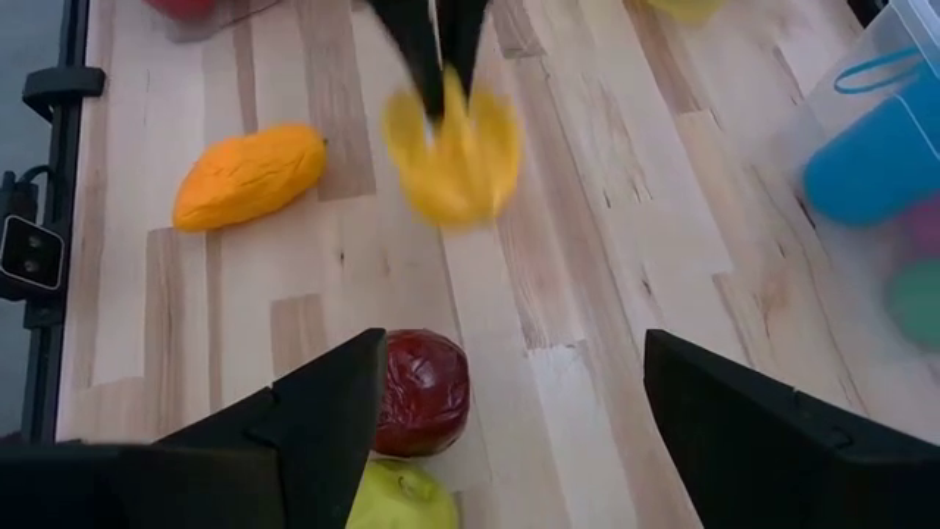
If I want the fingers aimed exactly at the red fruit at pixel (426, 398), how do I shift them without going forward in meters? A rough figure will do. 0.04 meters left, then 0.10 meters down
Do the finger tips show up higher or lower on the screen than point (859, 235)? lower
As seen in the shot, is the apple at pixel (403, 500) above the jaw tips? no
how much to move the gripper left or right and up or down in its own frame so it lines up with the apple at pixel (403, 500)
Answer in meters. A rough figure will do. 0.05 meters left, then 0.15 meters down
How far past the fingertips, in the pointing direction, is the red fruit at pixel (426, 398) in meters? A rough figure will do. about 0.12 meters
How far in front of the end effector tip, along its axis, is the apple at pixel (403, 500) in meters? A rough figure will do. about 0.10 meters
